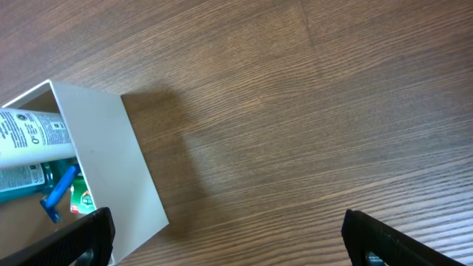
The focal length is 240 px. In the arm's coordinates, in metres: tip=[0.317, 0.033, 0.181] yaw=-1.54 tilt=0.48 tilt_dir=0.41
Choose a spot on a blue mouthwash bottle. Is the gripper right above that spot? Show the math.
Blue mouthwash bottle: at (26, 180)
Where the gripper would land: (265, 163)
Offset right in the image ≈ -0.276 m
Offset up in the image ≈ -0.023 m
Image right, in the arm's axes = (cos(yaw), sin(yaw)) = (cos(-1.54), sin(-1.54)) = (0.031, -1.000)
Image up, in the arm's axes = (-sin(yaw), cos(yaw)) = (1.000, 0.031)
Move = offset right × image right + offset up × image up = -0.276 × (0.031, -1.000) + (-0.023) × (1.000, 0.031) = (-0.032, 0.275) m
New position = tip + move = (0.317, 0.033) + (-0.032, 0.275) = (0.285, 0.308) m
Distance to move = √((-0.032)² + 0.275²) = 0.277 m
Lined up (within 0.02 m)? 0.277 ≥ 0.02, so no
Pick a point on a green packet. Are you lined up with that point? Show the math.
Green packet: at (83, 206)
Where the gripper would land: (265, 163)
Offset right in the image ≈ -0.229 m
Offset up in the image ≈ -0.059 m
Image right, in the arm's axes = (cos(yaw), sin(yaw)) = (cos(-1.54), sin(-1.54)) = (0.031, -1.000)
Image up, in the arm's axes = (-sin(yaw), cos(yaw)) = (1.000, 0.031)
Move = offset right × image right + offset up × image up = -0.229 × (0.031, -1.000) + (-0.059) × (1.000, 0.031) = (-0.066, 0.227) m
New position = tip + move = (0.317, 0.033) + (-0.066, 0.227) = (0.251, 0.260) m
Distance to move = √((-0.066)² + 0.227²) = 0.236 m
Lined up (within 0.02 m)? 0.236 ≥ 0.02, so no
